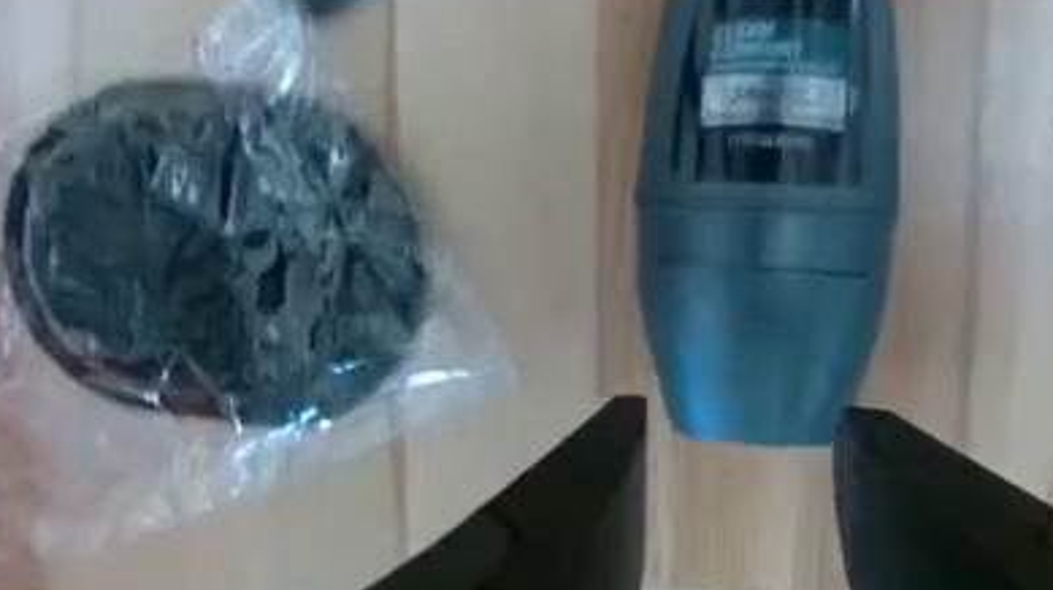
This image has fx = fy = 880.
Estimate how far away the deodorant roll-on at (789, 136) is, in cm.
14.7
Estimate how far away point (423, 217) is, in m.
0.19
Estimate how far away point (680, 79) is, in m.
0.15
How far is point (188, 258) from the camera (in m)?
0.19
